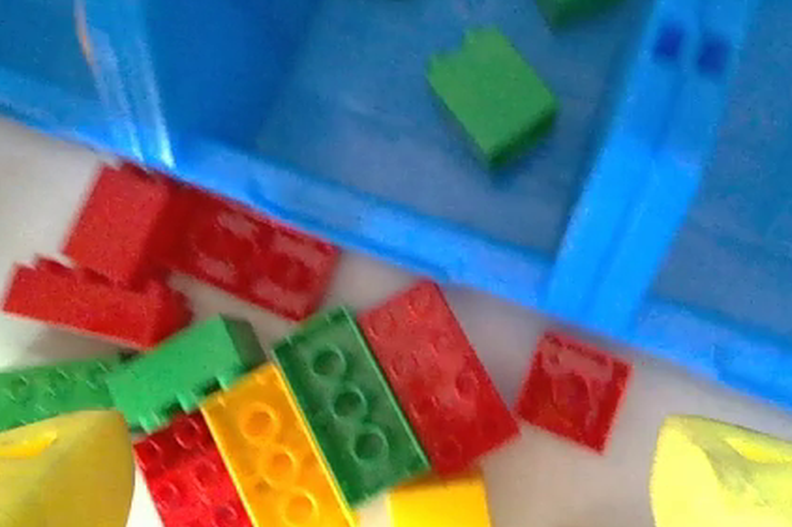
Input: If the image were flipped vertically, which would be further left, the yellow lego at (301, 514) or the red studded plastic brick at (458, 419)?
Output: the yellow lego
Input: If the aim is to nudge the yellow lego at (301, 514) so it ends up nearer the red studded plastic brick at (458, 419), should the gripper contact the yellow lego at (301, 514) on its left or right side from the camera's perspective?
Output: left
